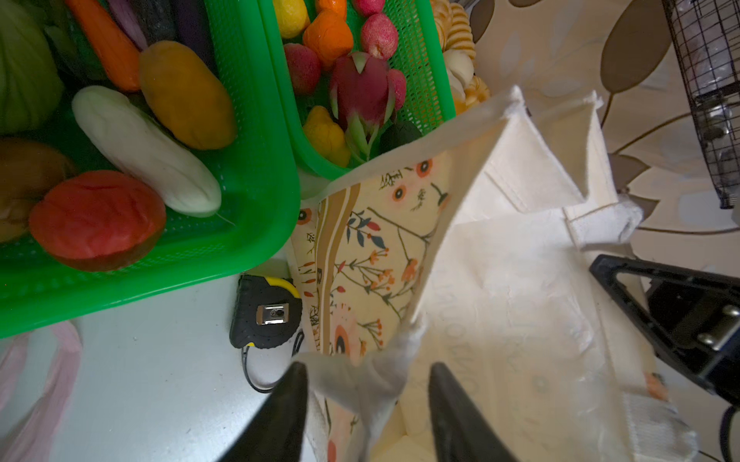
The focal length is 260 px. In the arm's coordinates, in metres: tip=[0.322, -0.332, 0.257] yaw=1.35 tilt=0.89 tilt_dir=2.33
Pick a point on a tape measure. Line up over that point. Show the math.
Tape measure: pixel (266, 316)
Spot straight below the gripper: (367, 380)
Gap right in the image ≈ 0.016 m, after correcting for the viewing angle (in raw pixels, the point is left of the landing spot)
Gap up in the image ≈ 0.011 m
Image right, in the arm's axes = (cos(yaw), sin(yaw)) = (cos(1.35), sin(1.35)) = (0.219, 0.976)
Image up, in the arm's axes = (-sin(yaw), cos(yaw)) = (-0.976, 0.219)
Move = gap right × image right + gap up × image up = 0.016 × (0.219, 0.976) + 0.011 × (-0.976, 0.219) = (-0.007, 0.018) m
Target = tip + move = (0.322, -0.332) + (-0.007, 0.018) = (0.315, -0.314) m
Distance to move = √((-0.007)² + 0.018²) = 0.019 m
Lined up before the move (within 0.02 m)? 0.019 < 0.02, so yes
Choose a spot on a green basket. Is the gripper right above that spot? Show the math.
Green basket: pixel (420, 80)
Spot straight below the gripper: (367, 380)
Gap right in the image ≈ 0.208 m
Gap up in the image ≈ 0.342 m
Image right, in the arm's axes = (cos(yaw), sin(yaw)) = (cos(1.35), sin(1.35)) = (0.219, 0.976)
Image up, in the arm's axes = (-sin(yaw), cos(yaw)) = (-0.976, 0.219)
Move = gap right × image right + gap up × image up = 0.208 × (0.219, 0.976) + 0.342 × (-0.976, 0.219) = (-0.288, 0.278) m
Target = tip + move = (0.322, -0.332) + (-0.288, 0.278) = (0.034, -0.054) m
Distance to move = √((-0.288)² + 0.278²) = 0.400 m
Lined up (within 0.02 m)? 0.400 ≥ 0.02, so no
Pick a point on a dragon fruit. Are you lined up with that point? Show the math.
Dragon fruit: pixel (362, 87)
Spot straight below the gripper: (367, 380)
Gap right in the image ≈ 0.089 m
Gap up in the image ≈ 0.258 m
Image right, in the arm's axes = (cos(yaw), sin(yaw)) = (cos(1.35), sin(1.35)) = (0.219, 0.976)
Image up, in the arm's axes = (-sin(yaw), cos(yaw)) = (-0.976, 0.219)
Move = gap right × image right + gap up × image up = 0.089 × (0.219, 0.976) + 0.258 × (-0.976, 0.219) = (-0.232, 0.143) m
Target = tip + move = (0.322, -0.332) + (-0.232, 0.143) = (0.090, -0.189) m
Distance to move = √((-0.232)² + 0.143²) = 0.273 m
Lined up (within 0.02 m)? 0.273 ≥ 0.02, so no
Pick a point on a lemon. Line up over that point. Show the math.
Lemon: pixel (290, 15)
Spot straight below the gripper: (367, 380)
Gap right in the image ≈ 0.006 m, after correcting for the viewing angle (in raw pixels, the point is left of the landing spot)
Gap up in the image ≈ 0.342 m
Image right, in the arm's axes = (cos(yaw), sin(yaw)) = (cos(1.35), sin(1.35)) = (0.219, 0.976)
Image up, in the arm's axes = (-sin(yaw), cos(yaw)) = (-0.976, 0.219)
Move = gap right × image right + gap up × image up = 0.006 × (0.219, 0.976) + 0.342 × (-0.976, 0.219) = (-0.332, 0.081) m
Target = tip + move = (0.322, -0.332) + (-0.332, 0.081) = (-0.010, -0.251) m
Distance to move = √((-0.332)² + 0.081²) = 0.342 m
Lined up before the move (within 0.02 m)? 0.342 ≥ 0.02, so no
